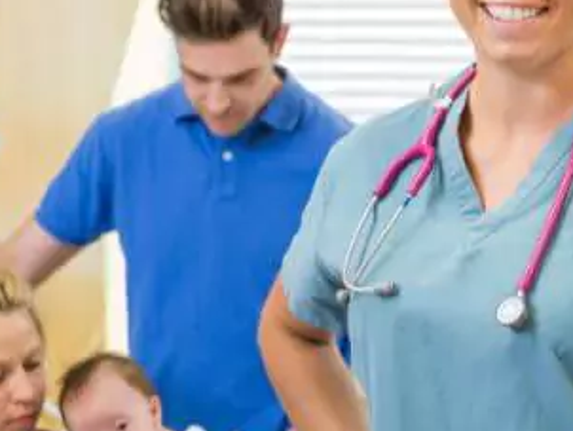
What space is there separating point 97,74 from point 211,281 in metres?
1.20

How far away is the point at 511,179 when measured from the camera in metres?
1.31

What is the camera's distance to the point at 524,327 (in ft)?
3.94

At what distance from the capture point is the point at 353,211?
139 cm

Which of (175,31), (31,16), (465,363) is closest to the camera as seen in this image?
(465,363)

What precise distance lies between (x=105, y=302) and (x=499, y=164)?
2335mm

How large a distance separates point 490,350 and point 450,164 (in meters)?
0.19

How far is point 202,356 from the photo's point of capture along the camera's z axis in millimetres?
2390

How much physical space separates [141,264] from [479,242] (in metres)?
1.23

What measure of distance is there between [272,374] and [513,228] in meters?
0.44

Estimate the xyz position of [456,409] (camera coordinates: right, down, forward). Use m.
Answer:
(0.13, 0.15, 1.26)

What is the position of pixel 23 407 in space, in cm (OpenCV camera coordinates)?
(-33, 24, 211)

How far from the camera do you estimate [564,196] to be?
1244mm

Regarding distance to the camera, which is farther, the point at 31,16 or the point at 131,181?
the point at 31,16

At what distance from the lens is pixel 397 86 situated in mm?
3772

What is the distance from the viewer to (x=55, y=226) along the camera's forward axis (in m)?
2.52

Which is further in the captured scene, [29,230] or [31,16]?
[31,16]

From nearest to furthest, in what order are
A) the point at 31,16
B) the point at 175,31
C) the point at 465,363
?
the point at 465,363 → the point at 175,31 → the point at 31,16

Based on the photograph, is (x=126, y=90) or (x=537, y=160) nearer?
(x=537, y=160)

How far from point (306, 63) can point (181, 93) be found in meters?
1.41

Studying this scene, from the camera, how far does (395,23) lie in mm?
3763

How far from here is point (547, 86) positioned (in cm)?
129

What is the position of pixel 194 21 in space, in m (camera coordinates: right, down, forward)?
(-0.12, -0.26, 2.24)
